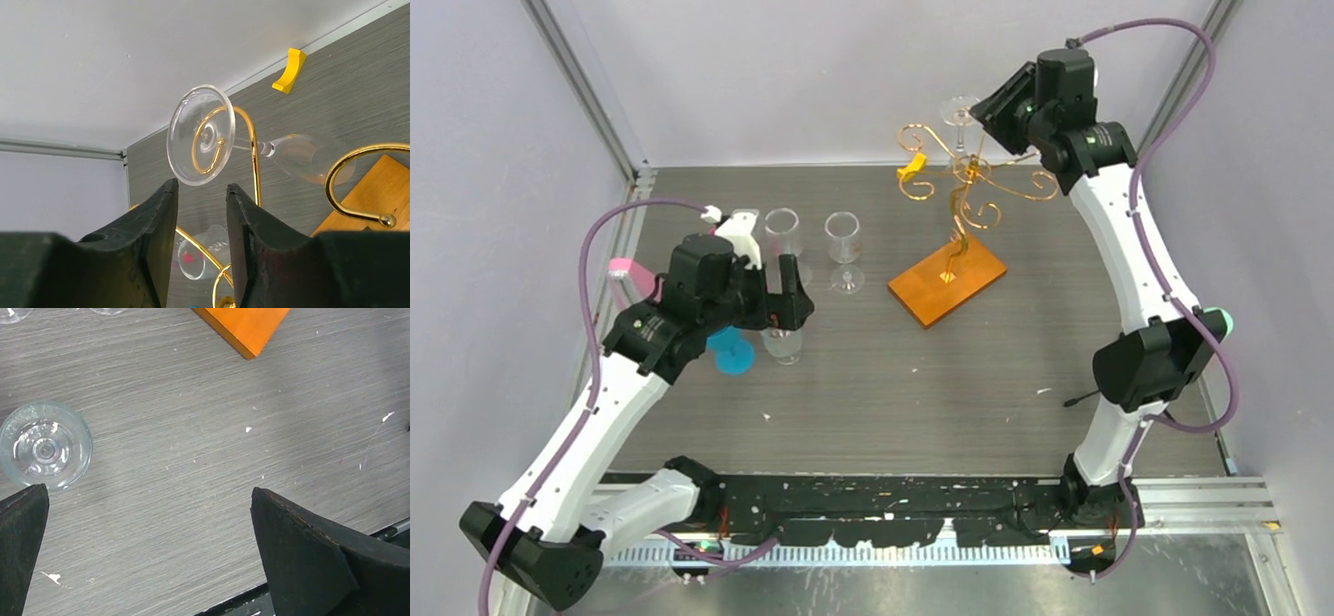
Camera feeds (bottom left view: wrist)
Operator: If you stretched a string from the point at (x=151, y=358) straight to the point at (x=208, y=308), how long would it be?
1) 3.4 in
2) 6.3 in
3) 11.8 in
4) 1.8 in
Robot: 1
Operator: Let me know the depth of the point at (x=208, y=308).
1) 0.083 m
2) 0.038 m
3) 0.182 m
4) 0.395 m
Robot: 4
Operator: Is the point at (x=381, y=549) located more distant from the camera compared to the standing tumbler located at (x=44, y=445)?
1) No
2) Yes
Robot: 1
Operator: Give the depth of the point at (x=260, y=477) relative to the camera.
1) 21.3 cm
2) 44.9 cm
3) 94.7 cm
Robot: 2
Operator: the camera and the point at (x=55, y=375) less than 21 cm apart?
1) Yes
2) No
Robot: 2
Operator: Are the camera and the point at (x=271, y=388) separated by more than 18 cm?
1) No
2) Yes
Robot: 2
